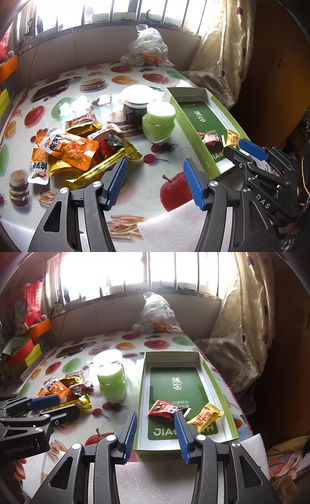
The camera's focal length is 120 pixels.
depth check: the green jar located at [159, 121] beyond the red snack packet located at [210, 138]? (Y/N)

N

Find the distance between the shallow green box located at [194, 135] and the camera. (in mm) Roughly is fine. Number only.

221

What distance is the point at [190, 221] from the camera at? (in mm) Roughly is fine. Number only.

135

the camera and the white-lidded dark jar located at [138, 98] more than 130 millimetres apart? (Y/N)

Y

